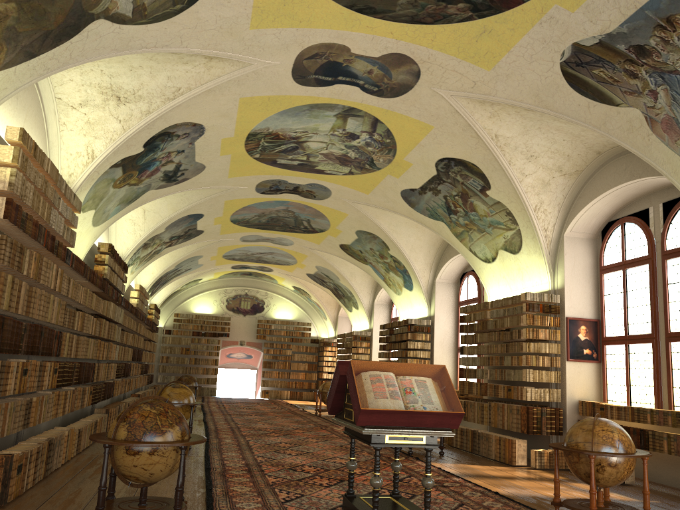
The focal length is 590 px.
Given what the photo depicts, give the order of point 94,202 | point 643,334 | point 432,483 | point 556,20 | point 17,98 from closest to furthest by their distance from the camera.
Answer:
point 432,483, point 556,20, point 17,98, point 643,334, point 94,202

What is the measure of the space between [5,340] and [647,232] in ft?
39.1

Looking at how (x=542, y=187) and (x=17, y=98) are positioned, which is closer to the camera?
(x=17, y=98)

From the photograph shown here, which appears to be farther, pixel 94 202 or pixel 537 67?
pixel 94 202

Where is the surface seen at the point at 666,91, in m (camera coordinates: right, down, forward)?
(4.92, -2.64, 8.87)

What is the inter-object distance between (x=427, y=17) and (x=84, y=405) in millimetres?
11108

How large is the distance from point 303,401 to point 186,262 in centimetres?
1203

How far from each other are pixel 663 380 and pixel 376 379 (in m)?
7.61

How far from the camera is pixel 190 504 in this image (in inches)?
306

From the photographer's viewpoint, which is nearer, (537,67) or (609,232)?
(537,67)

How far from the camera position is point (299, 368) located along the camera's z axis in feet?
120

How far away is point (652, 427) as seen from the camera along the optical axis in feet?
38.8

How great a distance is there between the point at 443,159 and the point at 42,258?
8963 millimetres

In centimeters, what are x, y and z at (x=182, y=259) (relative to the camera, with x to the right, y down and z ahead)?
(-721, -31, 2692)

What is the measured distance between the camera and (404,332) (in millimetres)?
21661

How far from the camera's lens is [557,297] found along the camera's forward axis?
13.5 metres

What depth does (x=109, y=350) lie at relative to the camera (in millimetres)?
16730

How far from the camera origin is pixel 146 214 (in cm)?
1868

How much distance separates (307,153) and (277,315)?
2313 cm

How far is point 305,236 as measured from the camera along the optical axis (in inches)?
976

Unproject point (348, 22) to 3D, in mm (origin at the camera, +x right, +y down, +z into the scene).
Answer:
(148, -4015, 9692)

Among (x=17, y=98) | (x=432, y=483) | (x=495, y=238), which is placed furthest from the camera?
(x=495, y=238)

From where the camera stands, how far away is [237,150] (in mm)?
14966
